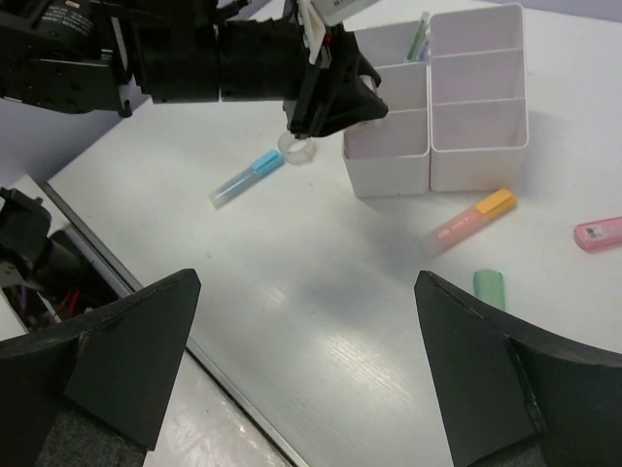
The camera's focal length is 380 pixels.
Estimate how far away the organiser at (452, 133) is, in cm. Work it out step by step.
Actual size ≈ 18.0 cm
Opposite edges: (429, 25), (439, 189)
Size in pixels = √((439 - 429)² + (189 - 25)²) = 164 px
Depth = focal length × actual size / size in pixels = 380 × 18.0 / 164 = 41.7 cm
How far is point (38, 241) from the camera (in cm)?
42.7
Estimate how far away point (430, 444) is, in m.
0.319
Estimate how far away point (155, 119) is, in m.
0.684
